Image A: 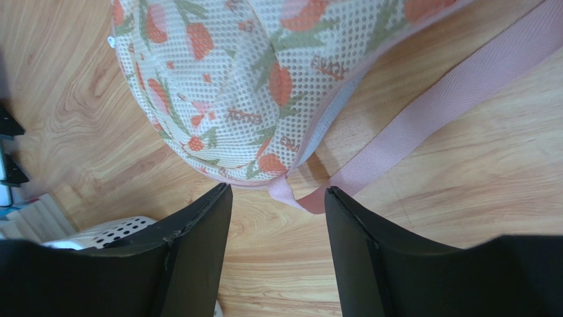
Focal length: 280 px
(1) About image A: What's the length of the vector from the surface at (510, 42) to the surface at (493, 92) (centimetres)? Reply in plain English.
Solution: About 2.3 centimeters apart.
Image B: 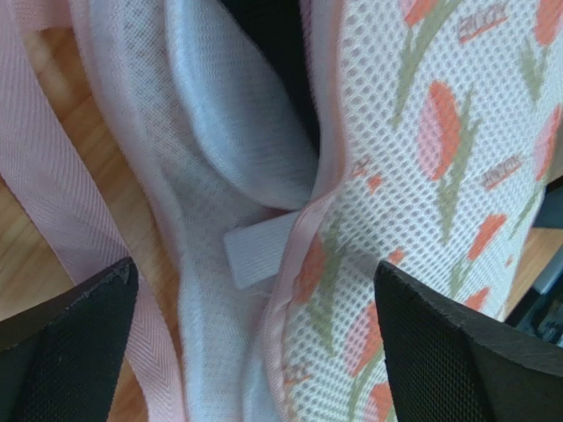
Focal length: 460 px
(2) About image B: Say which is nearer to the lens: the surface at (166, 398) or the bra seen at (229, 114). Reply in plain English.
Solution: The bra seen at (229, 114) is closest.
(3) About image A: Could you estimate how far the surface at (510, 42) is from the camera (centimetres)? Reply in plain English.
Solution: 12.4 centimeters from the camera.
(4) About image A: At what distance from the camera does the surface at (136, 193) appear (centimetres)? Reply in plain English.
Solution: Around 36.3 centimeters.
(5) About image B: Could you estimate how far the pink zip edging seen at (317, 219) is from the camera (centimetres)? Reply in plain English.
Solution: Roughly 13.1 centimeters.
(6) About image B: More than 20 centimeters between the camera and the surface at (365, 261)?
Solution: No
